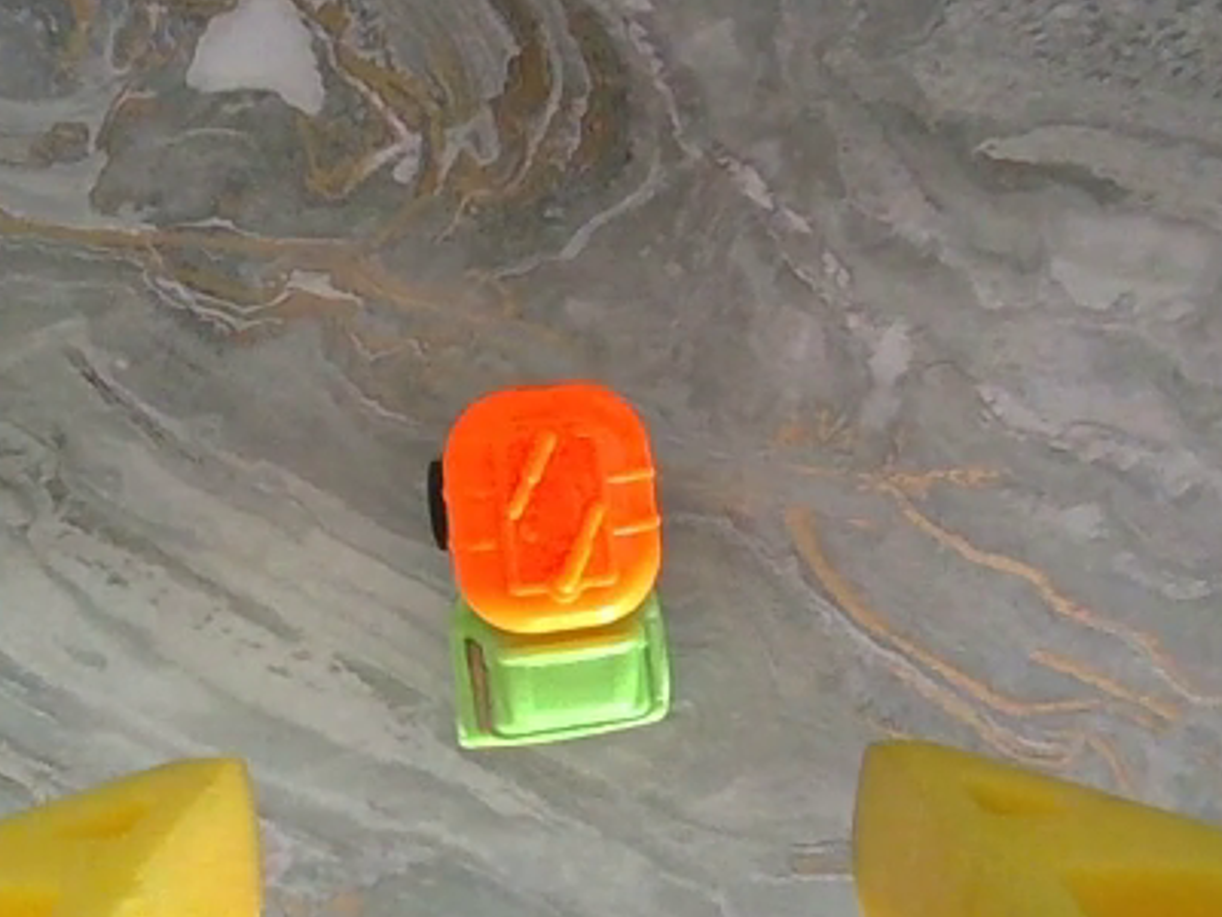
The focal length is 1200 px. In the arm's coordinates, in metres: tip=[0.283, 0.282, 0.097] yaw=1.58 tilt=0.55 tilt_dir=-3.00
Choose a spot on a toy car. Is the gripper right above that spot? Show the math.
Toy car: at (545, 478)
Going straight down, the gripper lands at: (592, 693)
Gap right in the image ≈ -0.004 m
Gap up in the image ≈ 0.026 m
Image right, in the arm's axes = (cos(yaw), sin(yaw)) = (cos(1.58), sin(1.58)) = (-0.009, 1.000)
Image up, in the arm's axes = (-sin(yaw), cos(yaw)) = (-1.000, -0.009)
Move = gap right * image right + gap up * image up = -0.004 * (-0.009, 1.000) + 0.026 * (-1.000, -0.009) = (-0.026, -0.004) m
Goal = tip + move = (0.283, 0.282) + (-0.026, -0.004) = (0.257, 0.278) m
Length of the move = sqrt((-0.026)^2 + (-0.004)^2) = 0.026 m
Lined up (within 0.02 m)? 0.026 >= 0.02, so no
